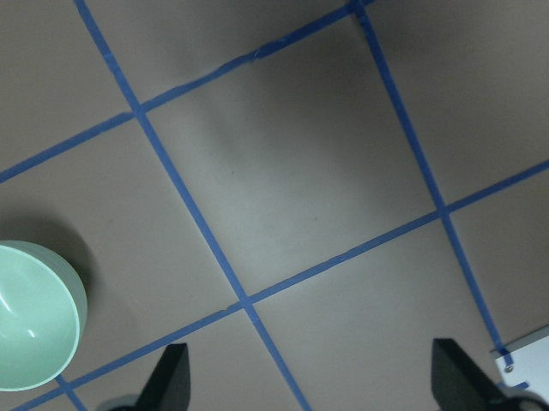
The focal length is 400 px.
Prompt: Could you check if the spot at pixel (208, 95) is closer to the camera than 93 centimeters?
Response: yep

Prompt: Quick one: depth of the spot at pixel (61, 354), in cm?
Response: 40.0 centimeters

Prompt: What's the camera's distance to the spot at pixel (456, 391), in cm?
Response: 12.5 centimeters

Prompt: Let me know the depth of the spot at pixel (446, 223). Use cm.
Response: 43.7 centimeters

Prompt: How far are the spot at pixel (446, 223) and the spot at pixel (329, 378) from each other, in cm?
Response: 22.5 centimeters

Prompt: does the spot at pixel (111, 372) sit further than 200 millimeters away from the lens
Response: yep

